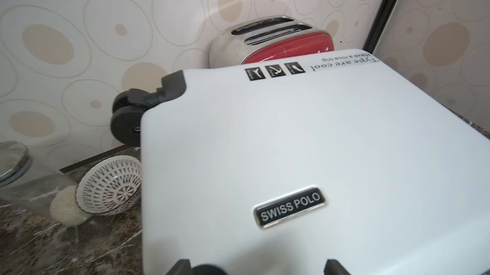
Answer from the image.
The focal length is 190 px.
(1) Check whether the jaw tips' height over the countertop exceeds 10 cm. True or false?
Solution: True
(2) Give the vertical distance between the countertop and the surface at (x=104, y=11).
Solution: 23.2 cm
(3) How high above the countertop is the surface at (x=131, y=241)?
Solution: 0.0 cm
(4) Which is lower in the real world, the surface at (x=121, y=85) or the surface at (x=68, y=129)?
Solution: The surface at (x=68, y=129)
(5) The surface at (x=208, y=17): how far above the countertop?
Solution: 19.1 cm
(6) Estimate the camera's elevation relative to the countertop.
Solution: 35.7 cm
